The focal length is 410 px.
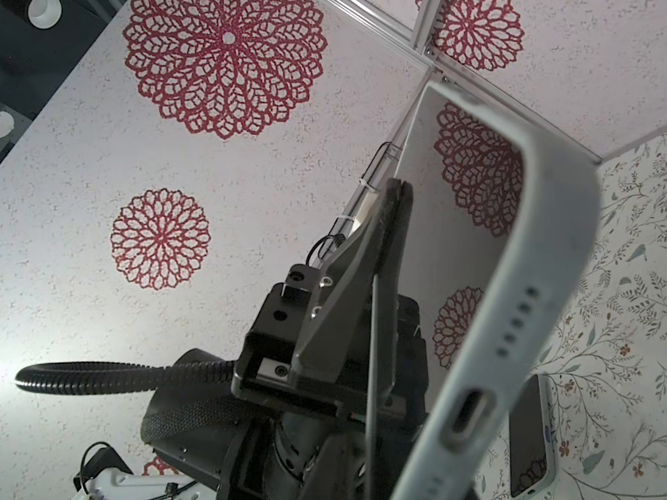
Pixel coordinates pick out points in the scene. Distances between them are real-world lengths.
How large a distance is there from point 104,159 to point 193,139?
0.16 m

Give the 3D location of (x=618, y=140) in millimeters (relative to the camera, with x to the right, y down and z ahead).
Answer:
(531, -191, 686)

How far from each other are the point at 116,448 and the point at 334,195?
0.54m

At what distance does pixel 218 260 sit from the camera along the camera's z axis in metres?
0.78

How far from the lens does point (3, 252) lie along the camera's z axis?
0.79 meters

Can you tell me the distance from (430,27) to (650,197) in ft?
1.50

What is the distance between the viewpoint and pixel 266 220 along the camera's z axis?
78.5 centimetres

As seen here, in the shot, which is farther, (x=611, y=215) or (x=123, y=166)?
(x=123, y=166)

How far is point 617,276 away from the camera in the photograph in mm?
503

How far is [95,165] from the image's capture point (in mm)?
799

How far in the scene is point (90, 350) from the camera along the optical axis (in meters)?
0.77

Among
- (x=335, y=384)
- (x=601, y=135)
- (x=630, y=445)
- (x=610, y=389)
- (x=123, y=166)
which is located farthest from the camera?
(x=123, y=166)

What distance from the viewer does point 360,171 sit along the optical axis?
78.9cm

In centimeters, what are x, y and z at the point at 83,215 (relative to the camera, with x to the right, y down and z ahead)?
(-43.2, -6.1, 79.1)

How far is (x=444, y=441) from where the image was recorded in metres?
0.06

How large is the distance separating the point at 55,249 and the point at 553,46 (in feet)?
2.96
